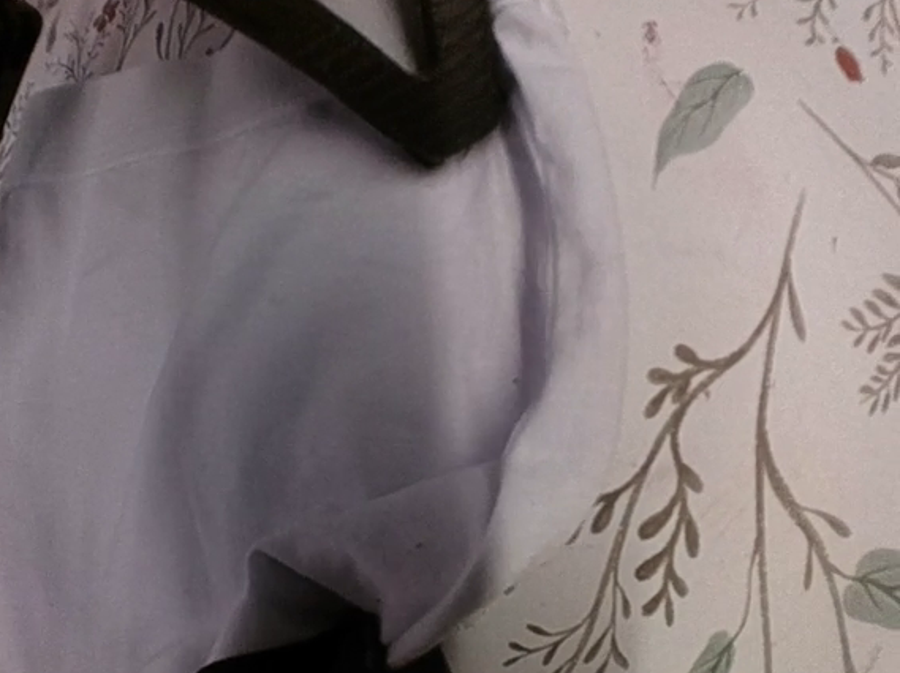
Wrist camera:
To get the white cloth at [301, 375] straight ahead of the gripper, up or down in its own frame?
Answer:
Up.
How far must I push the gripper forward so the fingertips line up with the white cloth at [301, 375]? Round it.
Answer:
Approximately 3 centimeters.
